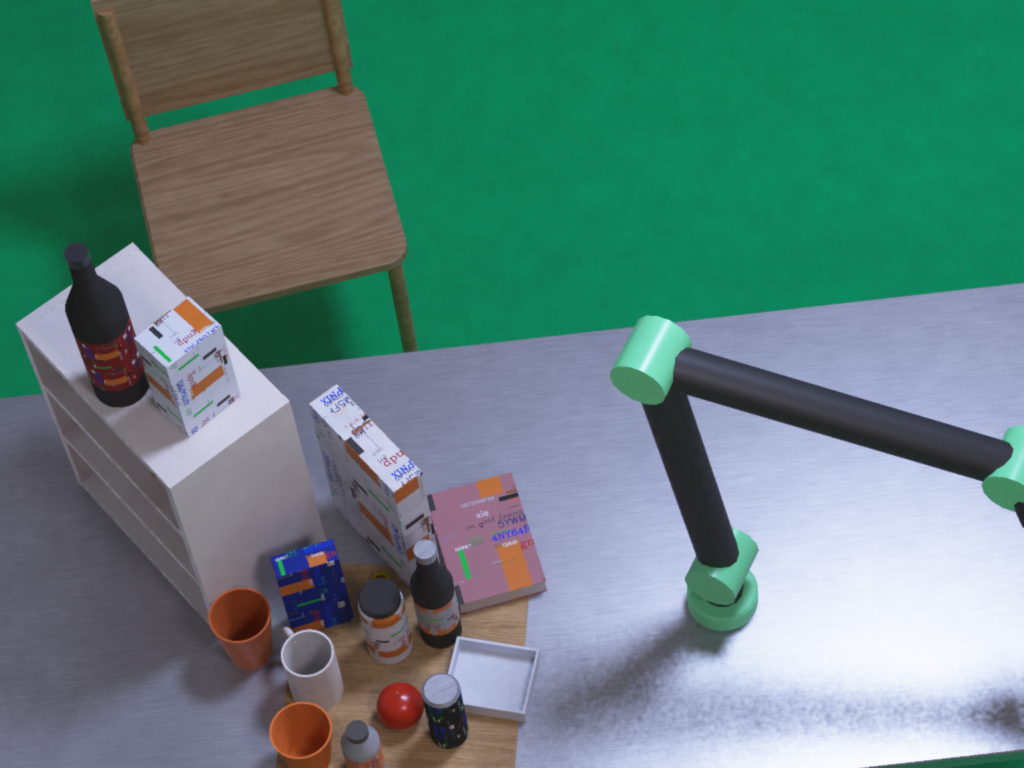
The depth of the box seen at (372, 481) is 3.85 m.
The camera sees the surface at (145, 494) at a depth of 3.82 m.
The estimated distance from the can seen at (445, 710) to the box seen at (372, 481) is 0.33 m.
The camera depth at the bottle seen at (362, 746) is 3.80 m.
In camera coordinates, the surface at (153, 514) has a depth of 3.96 m.
The real-world distance between the bottle seen at (362, 746) and the surface at (255, 553) is approximately 0.32 m.
